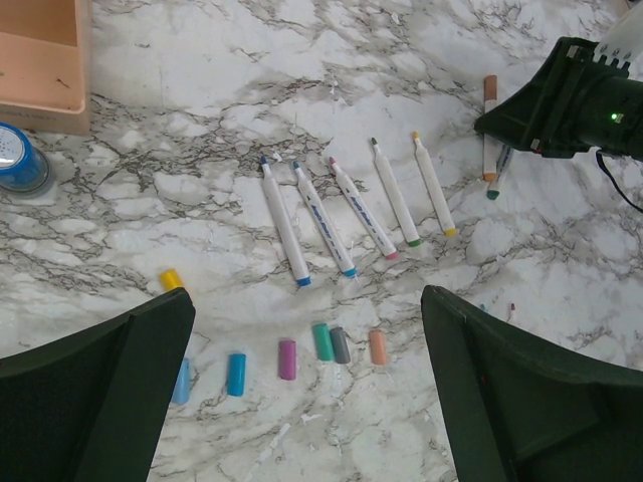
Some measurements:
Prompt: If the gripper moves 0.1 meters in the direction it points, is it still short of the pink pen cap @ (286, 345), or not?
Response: No

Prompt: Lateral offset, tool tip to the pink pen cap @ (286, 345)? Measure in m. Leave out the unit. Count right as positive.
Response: -0.024

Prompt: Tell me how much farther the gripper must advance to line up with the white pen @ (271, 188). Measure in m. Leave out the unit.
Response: 0.160

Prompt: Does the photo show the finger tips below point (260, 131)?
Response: Yes

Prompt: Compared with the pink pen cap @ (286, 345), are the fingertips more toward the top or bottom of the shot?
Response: Top

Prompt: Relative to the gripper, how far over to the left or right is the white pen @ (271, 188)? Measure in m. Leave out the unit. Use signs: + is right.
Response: -0.035

